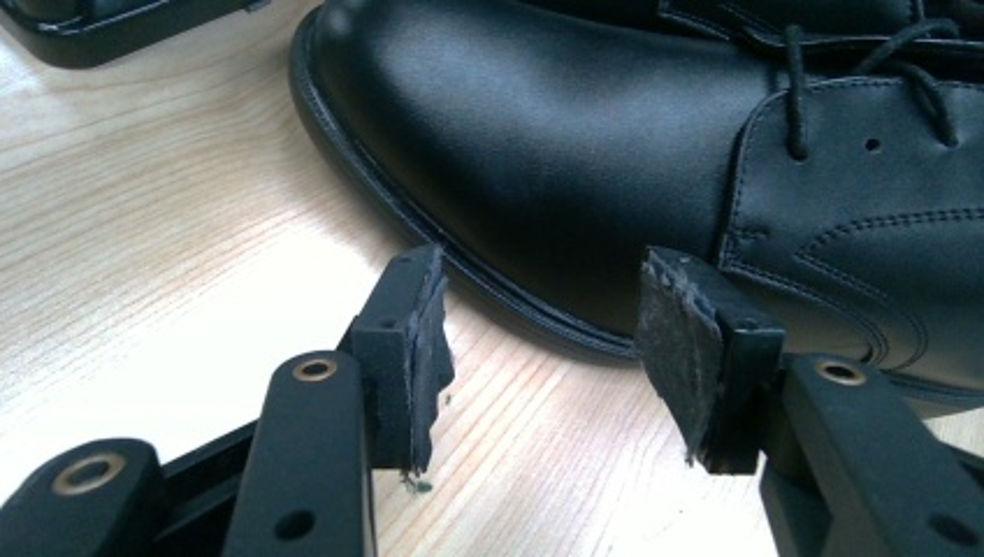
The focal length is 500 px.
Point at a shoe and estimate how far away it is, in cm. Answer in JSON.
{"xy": [562, 142], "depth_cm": 13.5}
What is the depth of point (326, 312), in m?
0.150
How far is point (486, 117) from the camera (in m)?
0.136
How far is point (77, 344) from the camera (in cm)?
12.6
